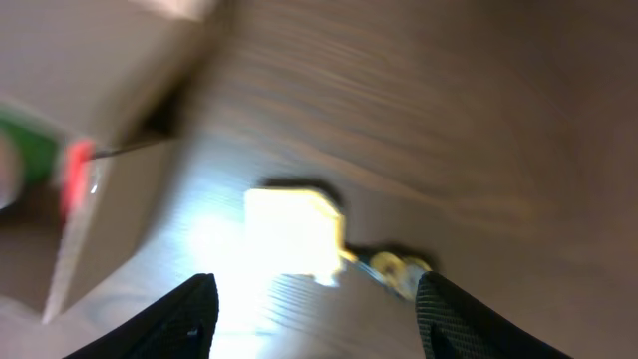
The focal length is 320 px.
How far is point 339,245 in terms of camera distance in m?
0.31

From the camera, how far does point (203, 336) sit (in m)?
0.09

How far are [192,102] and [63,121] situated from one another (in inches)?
4.13

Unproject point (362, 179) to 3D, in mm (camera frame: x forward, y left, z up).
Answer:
(299, -43, -2)

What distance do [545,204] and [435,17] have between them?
0.20m

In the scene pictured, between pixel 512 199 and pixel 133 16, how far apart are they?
0.36 meters

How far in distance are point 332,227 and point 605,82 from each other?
26.3 centimetres

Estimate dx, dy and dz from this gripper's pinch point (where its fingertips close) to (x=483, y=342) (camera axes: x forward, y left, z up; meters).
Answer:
(-0.035, -0.032, 0.004)

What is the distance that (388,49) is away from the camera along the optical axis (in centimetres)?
27.2

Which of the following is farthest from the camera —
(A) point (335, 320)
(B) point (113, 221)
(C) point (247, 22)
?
(A) point (335, 320)

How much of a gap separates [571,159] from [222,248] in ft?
1.10

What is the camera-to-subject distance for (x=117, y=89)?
22.1 cm

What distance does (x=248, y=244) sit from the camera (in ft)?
1.05

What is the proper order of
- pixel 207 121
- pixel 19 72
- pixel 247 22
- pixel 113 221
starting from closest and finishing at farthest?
pixel 19 72
pixel 113 221
pixel 247 22
pixel 207 121

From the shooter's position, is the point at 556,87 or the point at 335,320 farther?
the point at 335,320

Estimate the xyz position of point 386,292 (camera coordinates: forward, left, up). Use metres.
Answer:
(0.325, -0.071, -0.116)

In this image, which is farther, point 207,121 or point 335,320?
point 335,320

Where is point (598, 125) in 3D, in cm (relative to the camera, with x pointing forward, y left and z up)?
(27.8, -24.6, 4.6)

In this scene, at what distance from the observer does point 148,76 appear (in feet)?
0.76

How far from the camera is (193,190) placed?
0.31m

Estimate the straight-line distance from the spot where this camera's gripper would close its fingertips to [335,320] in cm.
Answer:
26.7

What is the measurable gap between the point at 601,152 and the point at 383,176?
0.19 m

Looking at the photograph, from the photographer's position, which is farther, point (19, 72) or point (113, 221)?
point (113, 221)

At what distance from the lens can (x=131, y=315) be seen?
13.60 inches

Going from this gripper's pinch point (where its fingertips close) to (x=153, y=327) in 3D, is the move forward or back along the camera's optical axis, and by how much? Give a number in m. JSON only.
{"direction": "back", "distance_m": 0.031}

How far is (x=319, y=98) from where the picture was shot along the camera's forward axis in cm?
28.4

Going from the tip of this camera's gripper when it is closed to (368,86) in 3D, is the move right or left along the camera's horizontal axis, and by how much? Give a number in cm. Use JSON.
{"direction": "right", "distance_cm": 4.5}
